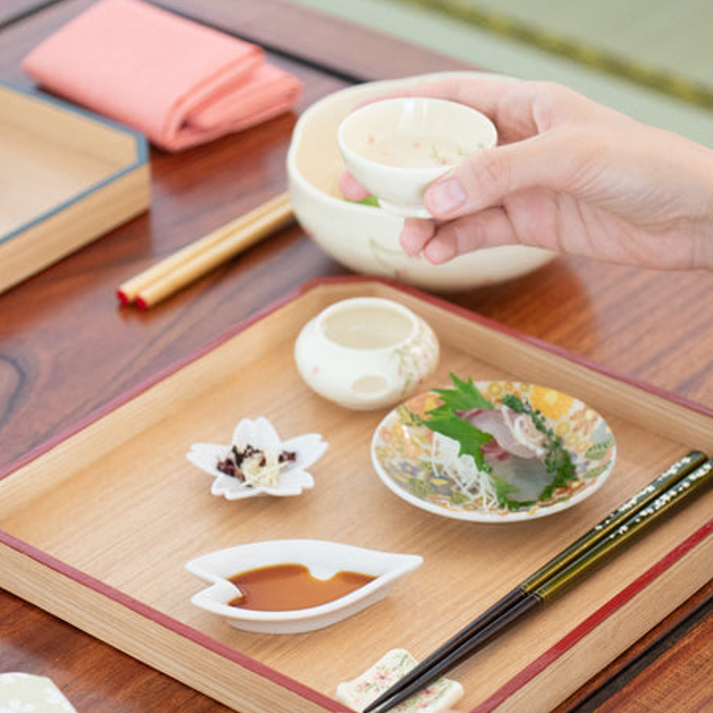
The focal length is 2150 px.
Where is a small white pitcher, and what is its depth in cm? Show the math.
Position in the image: (365, 353)
Edge pixels: (296, 358), (438, 348)
Apparent size = sqrt((438 - 296)**2 + (358 - 348)**2) = 142 px
True size ~ 6.9 cm
Distance from the camera = focal length * true size / apparent size = 2150 * 6.9 / 142 = 104.5 cm
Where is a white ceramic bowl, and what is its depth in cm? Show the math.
Position in the image: (369, 222)
Edge pixels: (293, 139), (482, 285)
Apparent size = sqrt((482 - 293)**2 + (285 - 139)**2) = 239 px
True size ~ 12.4 cm
Distance from the camera = focal length * true size / apparent size = 2150 * 12.4 / 239 = 111.5 cm
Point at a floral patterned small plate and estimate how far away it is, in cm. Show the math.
Position in the image: (457, 486)
Edge pixels: (372, 464), (612, 448)
Apparent size = sqrt((612 - 372)**2 + (464 - 448)**2) = 241 px
True size ~ 11.2 cm
Distance from the camera = focal length * true size / apparent size = 2150 * 11.2 / 241 = 99.9 cm
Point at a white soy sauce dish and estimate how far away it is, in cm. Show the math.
Position in the image: (305, 558)
Edge pixels: (195, 593), (422, 562)
Apparent size = sqrt((422 - 195)**2 + (593 - 562)**2) = 229 px
True size ~ 10.0 cm
Distance from the camera = focal length * true size / apparent size = 2150 * 10.0 / 229 = 93.9 cm
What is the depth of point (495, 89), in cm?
108.2
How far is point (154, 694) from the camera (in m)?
0.90
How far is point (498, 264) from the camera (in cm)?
111.4
